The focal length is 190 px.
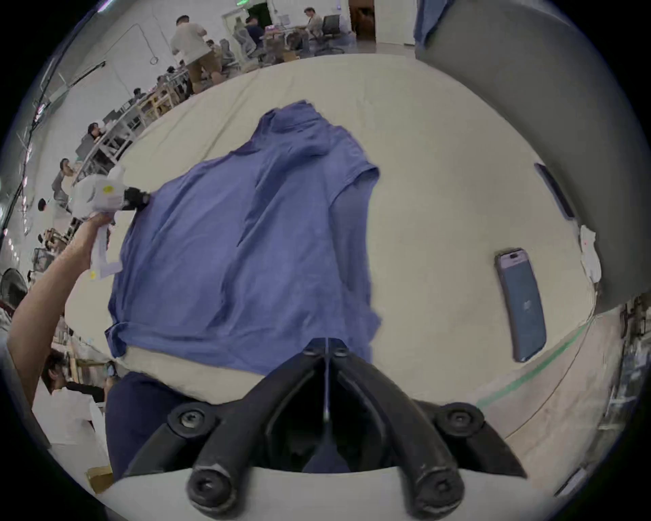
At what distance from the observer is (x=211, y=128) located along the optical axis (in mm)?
417

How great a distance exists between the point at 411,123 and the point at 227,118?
50.2 centimetres

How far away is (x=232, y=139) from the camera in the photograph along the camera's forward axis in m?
0.36

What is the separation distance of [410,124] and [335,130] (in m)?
0.16

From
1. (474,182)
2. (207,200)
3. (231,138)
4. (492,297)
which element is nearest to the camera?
(492,297)

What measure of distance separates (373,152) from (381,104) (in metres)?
0.21

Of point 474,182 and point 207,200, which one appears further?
point 207,200

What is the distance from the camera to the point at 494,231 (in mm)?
209

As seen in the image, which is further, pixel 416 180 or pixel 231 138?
pixel 231 138

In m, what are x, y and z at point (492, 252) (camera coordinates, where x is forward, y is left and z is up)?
(0.201, -0.232, 0.012)

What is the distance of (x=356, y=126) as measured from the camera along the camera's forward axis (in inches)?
12.69

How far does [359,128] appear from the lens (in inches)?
12.53

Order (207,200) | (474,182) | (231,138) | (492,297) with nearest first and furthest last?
(492,297)
(474,182)
(207,200)
(231,138)

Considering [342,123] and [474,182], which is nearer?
[474,182]

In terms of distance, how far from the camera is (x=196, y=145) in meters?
0.39

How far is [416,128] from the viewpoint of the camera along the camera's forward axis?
30.6 cm

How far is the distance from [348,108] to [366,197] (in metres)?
0.28

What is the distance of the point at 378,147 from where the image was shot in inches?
11.46

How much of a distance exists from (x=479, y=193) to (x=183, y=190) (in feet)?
1.81

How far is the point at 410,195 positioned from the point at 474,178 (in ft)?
0.47

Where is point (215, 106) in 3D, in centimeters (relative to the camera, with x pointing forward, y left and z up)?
(51.1, 43.0, 60.4)

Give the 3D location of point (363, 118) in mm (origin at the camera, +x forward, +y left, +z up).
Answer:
(331, -80, 299)

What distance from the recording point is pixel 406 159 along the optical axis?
0.899ft
